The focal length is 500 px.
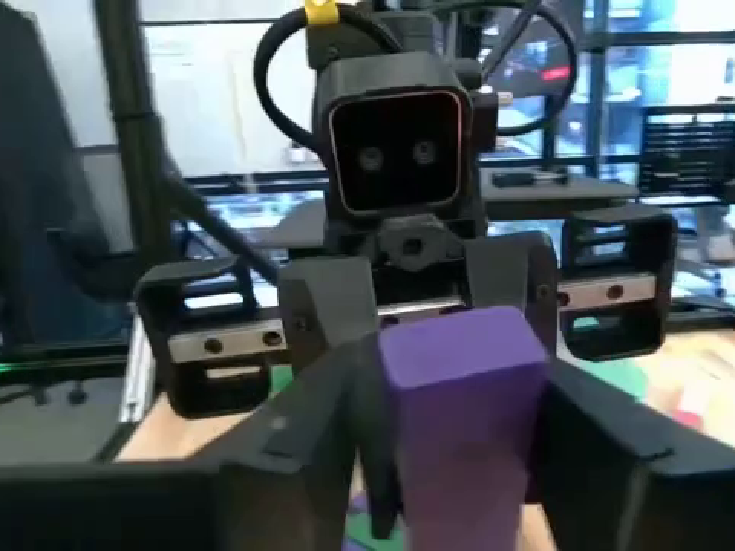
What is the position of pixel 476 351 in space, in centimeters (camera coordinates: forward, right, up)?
(7.5, 1.7, -1.1)

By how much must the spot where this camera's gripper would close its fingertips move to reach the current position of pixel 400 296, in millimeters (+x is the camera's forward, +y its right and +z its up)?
(62, -6, 12)

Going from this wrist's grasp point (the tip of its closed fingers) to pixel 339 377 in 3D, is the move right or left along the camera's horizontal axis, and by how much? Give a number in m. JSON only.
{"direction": "left", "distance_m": 0.022}

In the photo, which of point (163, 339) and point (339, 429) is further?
point (163, 339)

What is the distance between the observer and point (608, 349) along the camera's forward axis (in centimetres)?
17.7

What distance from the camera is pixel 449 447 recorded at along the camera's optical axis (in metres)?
0.078

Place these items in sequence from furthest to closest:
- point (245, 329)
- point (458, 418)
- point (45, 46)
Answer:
1. point (45, 46)
2. point (245, 329)
3. point (458, 418)

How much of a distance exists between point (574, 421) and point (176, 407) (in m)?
0.144

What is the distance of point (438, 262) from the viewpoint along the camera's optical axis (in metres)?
0.167

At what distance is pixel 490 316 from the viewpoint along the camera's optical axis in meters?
0.080

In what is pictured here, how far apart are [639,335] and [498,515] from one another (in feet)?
0.398

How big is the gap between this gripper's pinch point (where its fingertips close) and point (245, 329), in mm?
82

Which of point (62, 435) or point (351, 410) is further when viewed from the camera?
point (62, 435)

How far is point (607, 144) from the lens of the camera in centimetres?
359.4

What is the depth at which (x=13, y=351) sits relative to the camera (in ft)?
2.130

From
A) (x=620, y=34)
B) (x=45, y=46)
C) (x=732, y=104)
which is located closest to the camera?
(x=732, y=104)

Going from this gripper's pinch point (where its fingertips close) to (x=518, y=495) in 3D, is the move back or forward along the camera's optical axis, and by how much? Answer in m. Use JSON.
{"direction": "back", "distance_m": 0.020}

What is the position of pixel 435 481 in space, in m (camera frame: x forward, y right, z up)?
(0.082, 0.012, -0.034)

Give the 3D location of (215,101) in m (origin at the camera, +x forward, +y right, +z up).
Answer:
(3.112, -0.927, 1.068)

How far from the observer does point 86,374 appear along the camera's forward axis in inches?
24.44

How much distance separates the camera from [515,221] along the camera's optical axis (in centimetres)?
101.4

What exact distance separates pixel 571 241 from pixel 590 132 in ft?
12.814

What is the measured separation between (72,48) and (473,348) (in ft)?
9.436

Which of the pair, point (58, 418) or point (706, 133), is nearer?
point (58, 418)

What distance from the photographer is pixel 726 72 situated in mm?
3358

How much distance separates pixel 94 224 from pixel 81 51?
800 mm

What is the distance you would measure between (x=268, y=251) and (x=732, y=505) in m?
1.037
